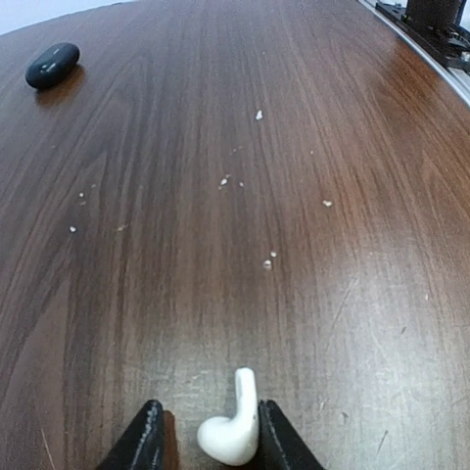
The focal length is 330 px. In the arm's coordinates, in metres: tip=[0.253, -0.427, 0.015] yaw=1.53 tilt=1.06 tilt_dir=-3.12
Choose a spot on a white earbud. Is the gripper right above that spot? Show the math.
White earbud: at (230, 431)
Spot straight below the gripper: (211, 416)
Error right in the picture ≈ 0.006 m
Error up in the picture ≈ -0.006 m
Picture right, in the arm's axes = (cos(yaw), sin(yaw)) = (cos(1.53), sin(1.53)) = (0.041, 0.999)
Picture up, in the arm's axes = (-sin(yaw), cos(yaw)) = (-0.999, 0.041)
Move = error right × picture right + error up × picture up = 0.006 × (0.041, 0.999) + (-0.006) × (-0.999, 0.041) = (0.006, 0.006) m
Goal = tip + move = (0.253, -0.427) + (0.006, 0.006) = (0.259, -0.421) m
Length of the move = √(0.006² + 0.006²) = 0.008 m
Lined up (within 0.02 m)? 0.008 < 0.02, so yes
